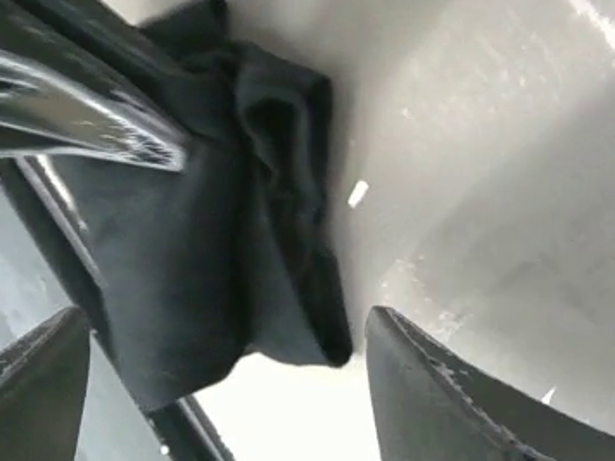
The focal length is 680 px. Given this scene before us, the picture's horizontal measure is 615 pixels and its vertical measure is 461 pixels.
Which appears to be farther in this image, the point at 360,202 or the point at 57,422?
the point at 360,202

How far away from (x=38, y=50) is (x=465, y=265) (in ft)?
0.328

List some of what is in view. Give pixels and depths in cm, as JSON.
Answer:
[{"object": "underwear", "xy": [211, 242], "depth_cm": 16.4}]

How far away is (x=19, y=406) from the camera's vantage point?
0.314 ft

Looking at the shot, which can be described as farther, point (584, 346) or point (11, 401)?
point (584, 346)

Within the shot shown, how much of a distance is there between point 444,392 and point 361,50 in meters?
0.084

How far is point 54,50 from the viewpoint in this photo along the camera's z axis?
0.425ft

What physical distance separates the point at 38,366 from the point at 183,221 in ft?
0.201

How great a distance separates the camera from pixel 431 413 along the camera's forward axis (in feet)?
0.339

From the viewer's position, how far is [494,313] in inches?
5.96

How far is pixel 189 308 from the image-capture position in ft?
0.539

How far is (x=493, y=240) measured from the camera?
0.146 m

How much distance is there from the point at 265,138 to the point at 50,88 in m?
0.050

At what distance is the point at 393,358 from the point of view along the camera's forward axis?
127 millimetres

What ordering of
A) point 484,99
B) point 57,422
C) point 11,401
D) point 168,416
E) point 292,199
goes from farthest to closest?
point 168,416, point 292,199, point 484,99, point 57,422, point 11,401

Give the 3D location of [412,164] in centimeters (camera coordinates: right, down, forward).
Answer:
(2.3, -1.5, 15.4)

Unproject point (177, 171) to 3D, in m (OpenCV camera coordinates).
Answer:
(-0.031, -0.014, 0.159)

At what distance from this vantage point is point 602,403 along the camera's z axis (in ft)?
0.463
